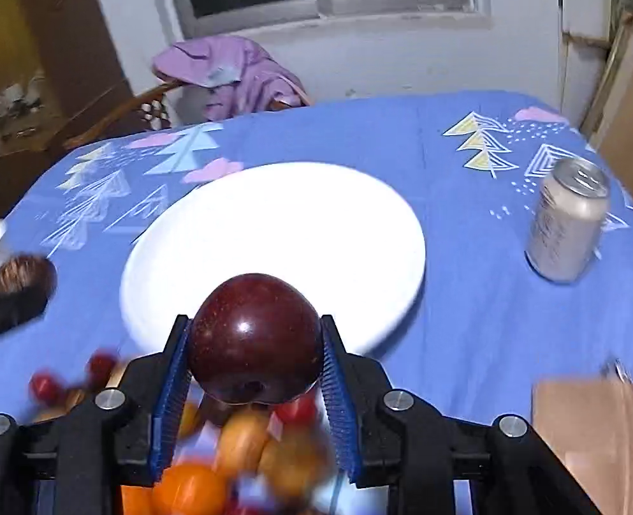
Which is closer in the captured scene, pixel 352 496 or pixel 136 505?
pixel 136 505

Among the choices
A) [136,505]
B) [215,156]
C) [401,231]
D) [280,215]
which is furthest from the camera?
[215,156]

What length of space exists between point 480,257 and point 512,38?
120.8cm

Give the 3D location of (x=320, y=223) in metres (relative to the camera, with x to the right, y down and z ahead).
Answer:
(0.004, -0.033, 0.381)

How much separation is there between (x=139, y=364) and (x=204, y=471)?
14.1cm

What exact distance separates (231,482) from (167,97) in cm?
145.1

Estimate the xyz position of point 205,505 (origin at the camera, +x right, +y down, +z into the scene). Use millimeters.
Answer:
(-56, 140, 183)

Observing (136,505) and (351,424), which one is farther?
(136,505)

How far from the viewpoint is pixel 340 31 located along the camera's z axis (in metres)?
1.182

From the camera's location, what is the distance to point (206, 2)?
123.7cm

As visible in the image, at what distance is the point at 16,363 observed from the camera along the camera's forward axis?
0.958 feet

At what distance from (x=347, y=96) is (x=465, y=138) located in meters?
0.980

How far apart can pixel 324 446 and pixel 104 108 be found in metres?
1.381

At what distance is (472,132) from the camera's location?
470 mm

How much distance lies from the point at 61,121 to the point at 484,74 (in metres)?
1.459

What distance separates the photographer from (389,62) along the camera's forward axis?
123.6cm

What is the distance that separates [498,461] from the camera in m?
0.067

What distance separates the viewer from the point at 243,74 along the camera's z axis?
99.5 centimetres

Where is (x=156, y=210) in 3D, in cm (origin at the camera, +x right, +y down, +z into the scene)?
(-19.4, -5.6, 44.9)

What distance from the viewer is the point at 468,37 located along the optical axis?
113.1 centimetres

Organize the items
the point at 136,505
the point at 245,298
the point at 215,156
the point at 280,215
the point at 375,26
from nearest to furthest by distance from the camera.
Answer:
the point at 245,298 < the point at 136,505 < the point at 280,215 < the point at 215,156 < the point at 375,26

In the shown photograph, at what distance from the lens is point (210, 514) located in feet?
0.601

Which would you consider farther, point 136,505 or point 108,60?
point 108,60
